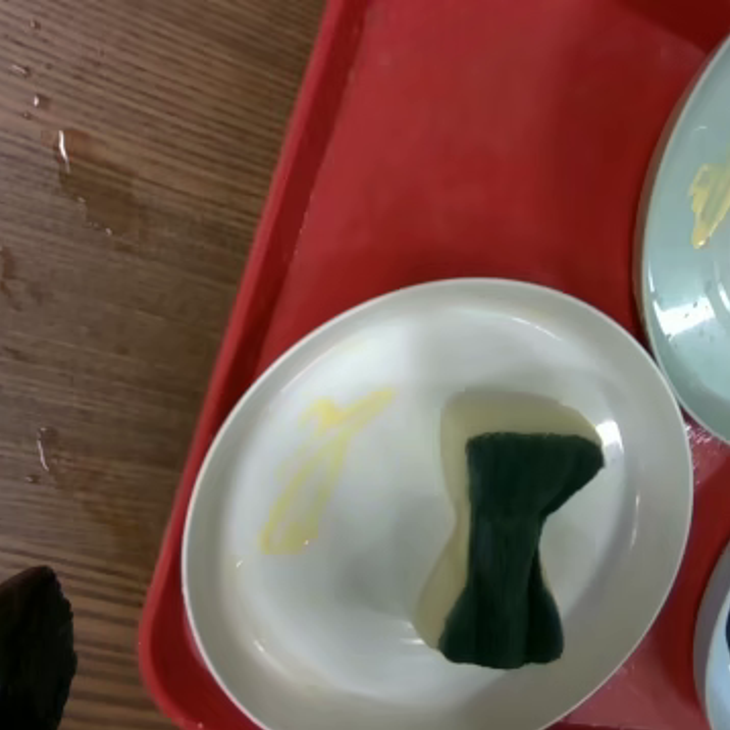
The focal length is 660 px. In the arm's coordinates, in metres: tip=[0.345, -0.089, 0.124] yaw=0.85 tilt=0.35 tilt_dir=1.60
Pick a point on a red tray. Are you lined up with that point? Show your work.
Red tray: at (484, 109)
Where the gripper would land: (293, 384)
Gap right in the picture: about 0.065 m
Gap up in the picture: about 0.090 m
Picture right, in the arm's axes = (cos(yaw), sin(yaw)) = (cos(0.85), sin(0.85)) = (0.660, 0.751)
Picture up, in the arm's axes = (-sin(yaw), cos(yaw)) = (-0.751, 0.660)
Move = gap right * picture right + gap up * picture up = 0.065 * (0.660, 0.751) + 0.090 * (-0.751, 0.660) = (-0.025, 0.108) m
Goal = tip + move = (0.345, -0.089) + (-0.025, 0.108) = (0.320, 0.019) m
Length of the move = sqrt((-0.025)^2 + 0.108^2) = 0.111 m
Lined up (within 0.02 m)? 0.111 >= 0.02, so no
